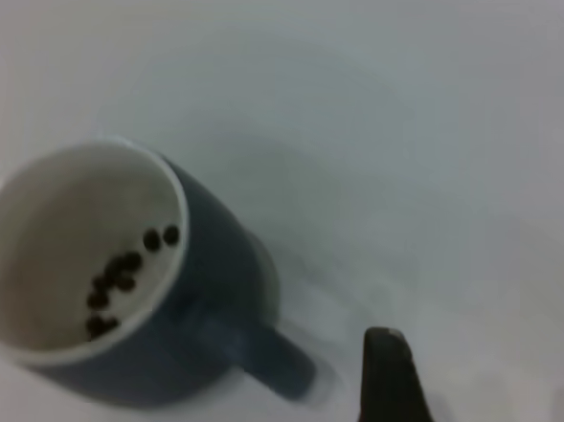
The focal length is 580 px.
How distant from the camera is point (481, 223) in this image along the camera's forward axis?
9.28 inches

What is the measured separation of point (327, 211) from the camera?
25.1cm

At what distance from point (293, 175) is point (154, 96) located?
0.283 ft

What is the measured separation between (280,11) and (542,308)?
181 mm

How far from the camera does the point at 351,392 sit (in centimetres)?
22.5

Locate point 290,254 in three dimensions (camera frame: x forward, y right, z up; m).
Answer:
(0.248, 0.004, -0.018)

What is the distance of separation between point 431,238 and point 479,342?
0.142 feet

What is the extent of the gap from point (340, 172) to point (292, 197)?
0.93 inches

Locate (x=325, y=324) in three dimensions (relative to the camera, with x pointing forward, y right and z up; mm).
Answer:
(236, 17, -46)

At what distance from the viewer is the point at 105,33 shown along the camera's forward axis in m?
0.31

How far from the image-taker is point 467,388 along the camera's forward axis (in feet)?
0.71

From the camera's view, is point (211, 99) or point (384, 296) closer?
point (384, 296)

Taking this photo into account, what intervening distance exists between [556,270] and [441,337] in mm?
50

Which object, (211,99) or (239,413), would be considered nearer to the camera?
(239,413)

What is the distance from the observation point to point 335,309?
237mm

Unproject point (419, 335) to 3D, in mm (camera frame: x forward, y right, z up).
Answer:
(227, 53, -48)

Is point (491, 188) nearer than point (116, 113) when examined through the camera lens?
Yes

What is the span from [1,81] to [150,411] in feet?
0.65

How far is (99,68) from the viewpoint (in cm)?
30.5

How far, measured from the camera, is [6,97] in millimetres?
313

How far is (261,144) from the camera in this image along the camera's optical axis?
10.56 inches
